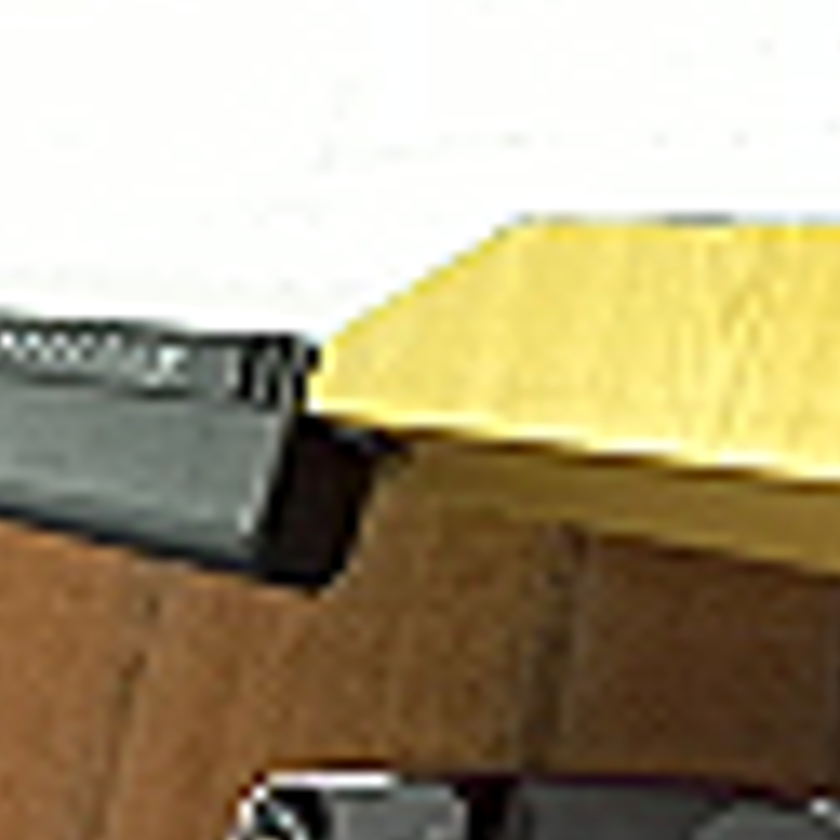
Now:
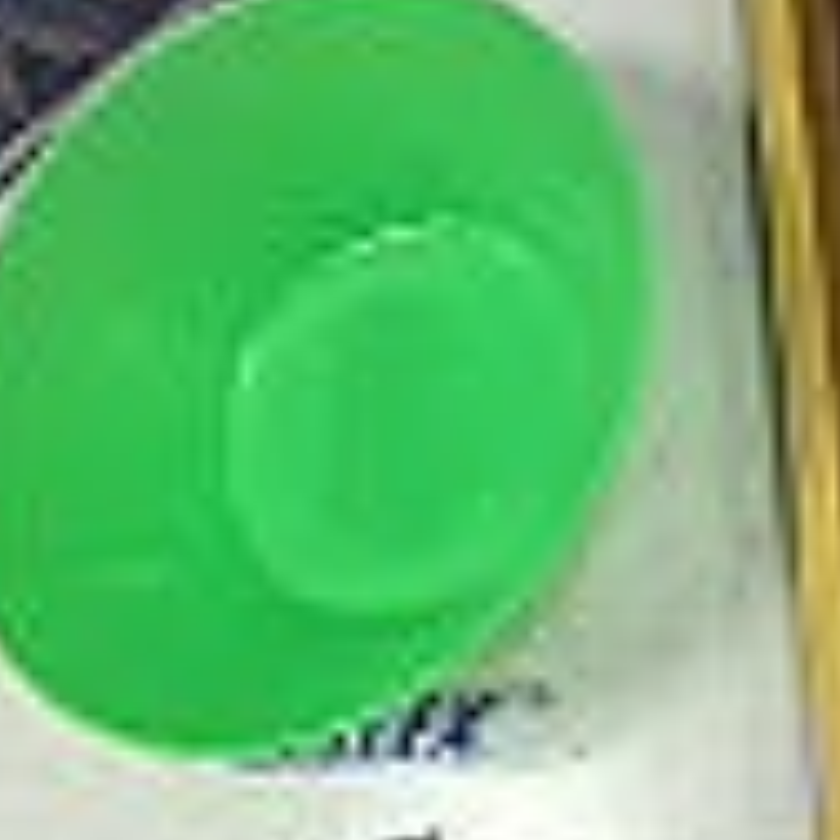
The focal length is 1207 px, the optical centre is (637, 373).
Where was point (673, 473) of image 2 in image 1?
out of view
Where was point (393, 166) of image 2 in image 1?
out of view
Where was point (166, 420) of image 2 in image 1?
out of view
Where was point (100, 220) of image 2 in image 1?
out of view
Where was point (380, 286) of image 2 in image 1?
out of view
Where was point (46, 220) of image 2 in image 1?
out of view
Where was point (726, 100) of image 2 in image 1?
out of view
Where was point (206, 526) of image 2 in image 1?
out of view
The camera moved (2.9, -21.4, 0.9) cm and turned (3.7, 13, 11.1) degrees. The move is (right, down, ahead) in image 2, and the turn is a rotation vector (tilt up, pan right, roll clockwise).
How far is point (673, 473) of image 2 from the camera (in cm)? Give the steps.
Match in image 1: out of view, so can't triangulate
Depth ≈ 31.3 cm
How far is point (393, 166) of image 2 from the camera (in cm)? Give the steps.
Match in image 1: out of view, so can't triangulate
Depth ≈ 34.8 cm
